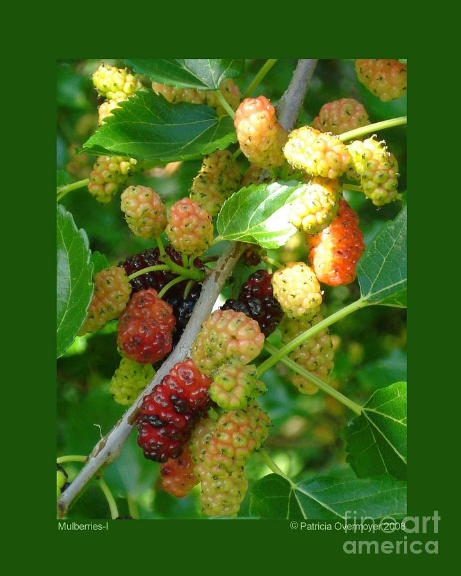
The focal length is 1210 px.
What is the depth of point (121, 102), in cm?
30.0
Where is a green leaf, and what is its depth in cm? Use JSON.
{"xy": [161, 130], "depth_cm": 30.3}
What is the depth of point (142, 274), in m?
0.30
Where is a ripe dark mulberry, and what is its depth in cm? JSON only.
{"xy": [172, 412], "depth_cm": 27.7}
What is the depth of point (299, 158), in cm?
27.8
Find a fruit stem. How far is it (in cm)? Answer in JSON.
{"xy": [310, 334], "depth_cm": 28.3}
